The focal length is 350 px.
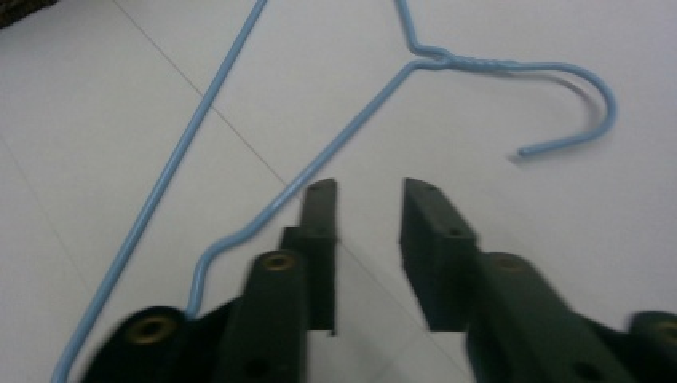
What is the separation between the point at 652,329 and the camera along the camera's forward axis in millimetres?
57

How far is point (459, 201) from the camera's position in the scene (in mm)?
155

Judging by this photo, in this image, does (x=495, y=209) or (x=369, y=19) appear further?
(x=369, y=19)

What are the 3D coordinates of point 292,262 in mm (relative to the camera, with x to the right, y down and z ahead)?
(-9, 14, 70)

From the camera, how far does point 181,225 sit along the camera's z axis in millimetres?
154

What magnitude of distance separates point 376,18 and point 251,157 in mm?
113

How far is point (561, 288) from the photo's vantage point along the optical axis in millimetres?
139

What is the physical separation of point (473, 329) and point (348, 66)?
15.4 centimetres

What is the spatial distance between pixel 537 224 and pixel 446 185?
0.042m

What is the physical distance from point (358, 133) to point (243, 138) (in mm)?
57

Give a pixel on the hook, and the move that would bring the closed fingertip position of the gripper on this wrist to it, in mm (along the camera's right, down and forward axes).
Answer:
(610,104), offset (125, -51, 56)

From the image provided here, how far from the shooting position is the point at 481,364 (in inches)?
2.63

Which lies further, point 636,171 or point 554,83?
point 554,83

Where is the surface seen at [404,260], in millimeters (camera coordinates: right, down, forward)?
(20, 20, 101)

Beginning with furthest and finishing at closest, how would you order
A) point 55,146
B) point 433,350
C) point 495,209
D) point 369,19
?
1. point 369,19
2. point 55,146
3. point 495,209
4. point 433,350

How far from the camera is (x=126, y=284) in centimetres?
14.4

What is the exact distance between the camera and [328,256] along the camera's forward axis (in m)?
0.076

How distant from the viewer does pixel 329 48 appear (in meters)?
0.195
